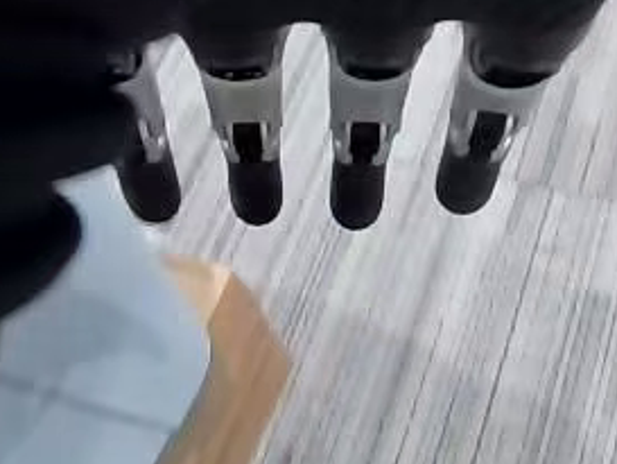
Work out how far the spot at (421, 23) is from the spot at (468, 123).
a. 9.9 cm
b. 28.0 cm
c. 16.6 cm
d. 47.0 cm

a.

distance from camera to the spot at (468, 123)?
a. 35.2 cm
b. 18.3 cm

b.

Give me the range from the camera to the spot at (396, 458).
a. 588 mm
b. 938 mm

a.

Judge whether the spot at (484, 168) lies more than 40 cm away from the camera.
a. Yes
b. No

b.

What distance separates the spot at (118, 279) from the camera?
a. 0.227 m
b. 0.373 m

b.

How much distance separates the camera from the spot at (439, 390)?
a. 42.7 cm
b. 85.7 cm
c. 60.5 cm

c.

